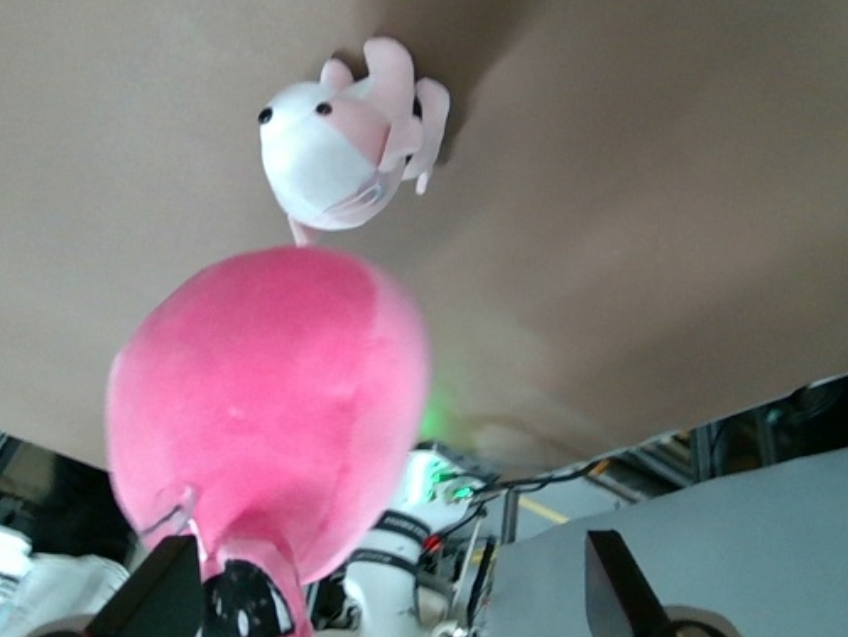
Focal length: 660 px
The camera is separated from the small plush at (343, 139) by 46.3 centimetres.
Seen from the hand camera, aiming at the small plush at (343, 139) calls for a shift up.
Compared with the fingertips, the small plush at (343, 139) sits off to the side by 5.2 centimetres left.
